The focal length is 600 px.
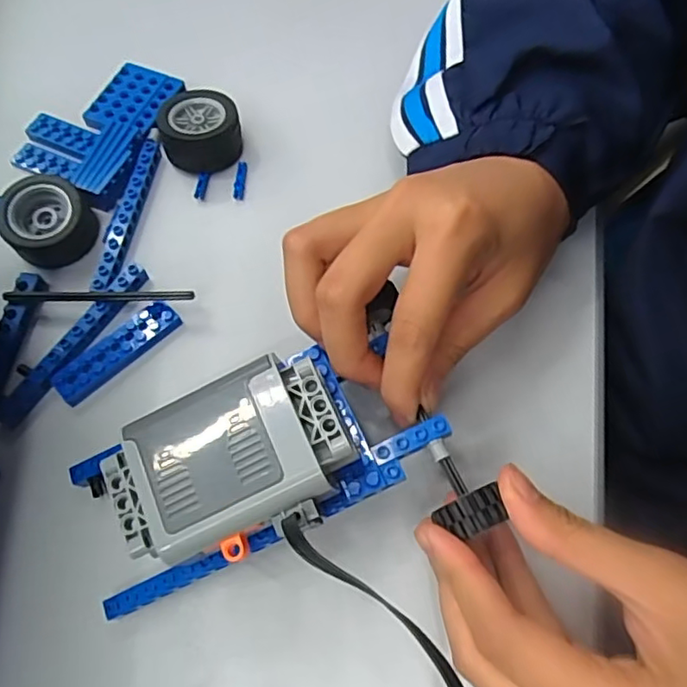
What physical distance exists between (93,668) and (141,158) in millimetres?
244

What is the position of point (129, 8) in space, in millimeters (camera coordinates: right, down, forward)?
(-175, -274, 485)

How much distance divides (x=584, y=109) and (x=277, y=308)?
0.17 meters

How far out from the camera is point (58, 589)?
24.2 cm

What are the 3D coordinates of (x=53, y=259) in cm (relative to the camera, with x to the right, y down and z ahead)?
(-14.8, -4.3, 30.0)

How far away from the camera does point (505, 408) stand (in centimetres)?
28.1

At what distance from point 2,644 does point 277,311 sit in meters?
0.18

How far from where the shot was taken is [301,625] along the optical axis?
235mm

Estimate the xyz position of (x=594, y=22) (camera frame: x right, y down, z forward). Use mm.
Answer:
(117, -150, 284)

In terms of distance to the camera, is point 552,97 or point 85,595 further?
point 552,97

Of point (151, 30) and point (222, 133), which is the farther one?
point (151, 30)

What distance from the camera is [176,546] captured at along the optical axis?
20.4cm

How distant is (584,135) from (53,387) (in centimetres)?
26.1

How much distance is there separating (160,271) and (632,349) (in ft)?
0.76

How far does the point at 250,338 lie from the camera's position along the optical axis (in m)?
0.29

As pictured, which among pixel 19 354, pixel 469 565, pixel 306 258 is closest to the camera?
pixel 469 565

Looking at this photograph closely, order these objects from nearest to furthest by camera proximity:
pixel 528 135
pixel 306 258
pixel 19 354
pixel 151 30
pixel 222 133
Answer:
1. pixel 306 258
2. pixel 528 135
3. pixel 19 354
4. pixel 222 133
5. pixel 151 30

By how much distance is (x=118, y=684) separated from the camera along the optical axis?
227mm

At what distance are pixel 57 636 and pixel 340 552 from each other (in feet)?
0.39

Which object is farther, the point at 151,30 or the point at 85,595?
the point at 151,30

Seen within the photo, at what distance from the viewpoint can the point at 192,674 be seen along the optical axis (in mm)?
226

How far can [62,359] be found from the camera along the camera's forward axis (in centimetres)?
27.2

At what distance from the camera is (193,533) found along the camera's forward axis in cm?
20.4
